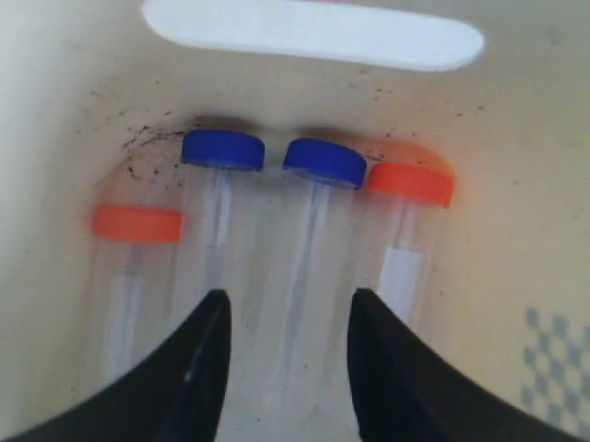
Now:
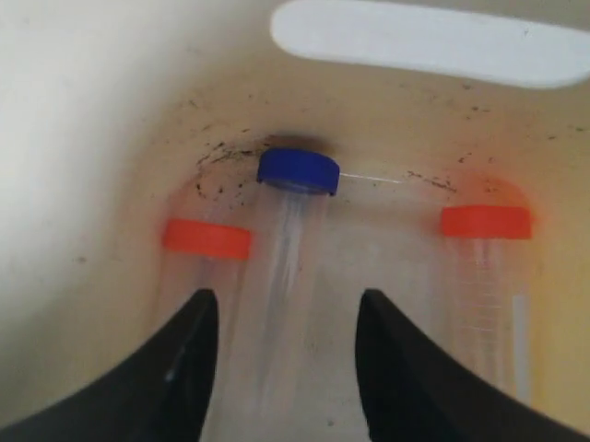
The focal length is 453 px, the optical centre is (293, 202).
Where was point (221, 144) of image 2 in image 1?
[145, 127]
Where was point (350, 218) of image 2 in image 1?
[284, 194]
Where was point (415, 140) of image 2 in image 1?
[332, 117]
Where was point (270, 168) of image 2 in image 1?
[194, 151]
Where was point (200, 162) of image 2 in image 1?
[126, 146]
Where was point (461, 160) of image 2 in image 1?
[381, 134]
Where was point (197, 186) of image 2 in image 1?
[129, 169]
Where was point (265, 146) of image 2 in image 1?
[195, 127]
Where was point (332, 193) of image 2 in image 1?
[258, 170]
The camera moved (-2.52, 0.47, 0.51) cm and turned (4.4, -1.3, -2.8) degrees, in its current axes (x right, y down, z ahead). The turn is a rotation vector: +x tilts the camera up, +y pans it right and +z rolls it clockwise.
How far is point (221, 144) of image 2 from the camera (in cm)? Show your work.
Match in image 1: (145, 127)
Lens distortion: small
With the camera's turn undone = (145, 127) rotated by (-4.4, 1.3, 2.8) degrees = (161, 156)
Parallax in x = 161 - 221 = -60 px
Pixels from centre = 161 - 293 = -132 px
Depth = (focal length * move right - pixels from centre * move ahead) / parallax = (453 * (-2.52) - (-132) * 0.51) / (-60) = (-1141.56 - (-67.32)) / (-60) = -1074.24 / (-60) = 17.9 cm
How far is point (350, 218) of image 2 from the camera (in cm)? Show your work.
Match in image 1: (284, 194)
Lens distortion: small
With the camera's turn undone = (284, 194) rotated by (-4.4, 1.3, 2.8) degrees = (294, 229)
Parallax in x = 294 - 350 = -56 px
Pixels from centre = 294 - 293 = 1 px
Depth = (focal length * move right - pixels from centre * move ahead) / parallax = (453 * (-2.52) - 1 * 0.51) / (-56) = (-1141.56 - 0.51) / (-56) = -1142.07 / (-56) = 20.4 cm
